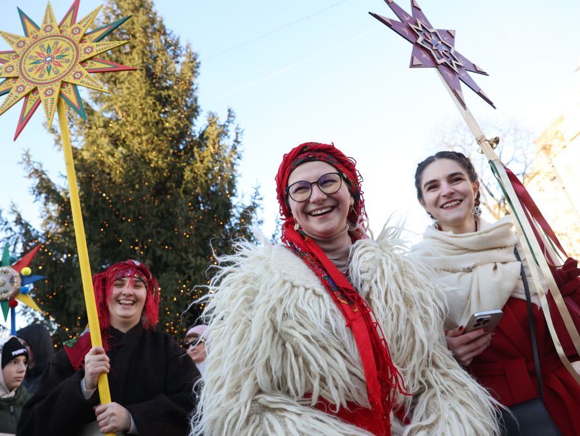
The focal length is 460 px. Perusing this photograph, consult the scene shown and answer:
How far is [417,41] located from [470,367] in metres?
1.74

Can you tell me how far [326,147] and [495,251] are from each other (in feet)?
3.40

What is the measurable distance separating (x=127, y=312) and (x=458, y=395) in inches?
77.8

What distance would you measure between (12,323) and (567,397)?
4535 mm

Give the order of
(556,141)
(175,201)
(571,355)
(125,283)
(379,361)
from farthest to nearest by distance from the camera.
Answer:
(556,141) > (175,201) > (125,283) > (571,355) > (379,361)

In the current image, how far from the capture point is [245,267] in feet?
6.49

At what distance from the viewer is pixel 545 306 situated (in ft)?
6.71

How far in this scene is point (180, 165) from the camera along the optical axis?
8913mm

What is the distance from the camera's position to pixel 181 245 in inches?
315

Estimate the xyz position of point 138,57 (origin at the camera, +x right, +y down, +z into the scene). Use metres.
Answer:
(-3.09, -3.26, 9.35)

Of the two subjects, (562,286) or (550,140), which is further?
(550,140)

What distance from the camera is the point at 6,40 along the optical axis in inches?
115

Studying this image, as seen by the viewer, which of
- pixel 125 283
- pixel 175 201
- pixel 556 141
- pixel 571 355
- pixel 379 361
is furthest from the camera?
pixel 556 141

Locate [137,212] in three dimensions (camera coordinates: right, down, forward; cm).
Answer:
(-268, -9, 802)

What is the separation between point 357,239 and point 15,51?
245cm

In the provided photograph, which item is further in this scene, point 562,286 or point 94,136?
point 94,136

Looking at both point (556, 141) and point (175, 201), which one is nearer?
point (175, 201)

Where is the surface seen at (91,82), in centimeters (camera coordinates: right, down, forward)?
(-121, -83, 279)

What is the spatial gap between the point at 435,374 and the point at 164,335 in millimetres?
1806

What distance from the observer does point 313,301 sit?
1.81m

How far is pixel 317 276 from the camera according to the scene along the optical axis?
192 cm

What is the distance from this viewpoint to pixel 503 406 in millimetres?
1922

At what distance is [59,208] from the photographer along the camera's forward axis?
8.25 metres
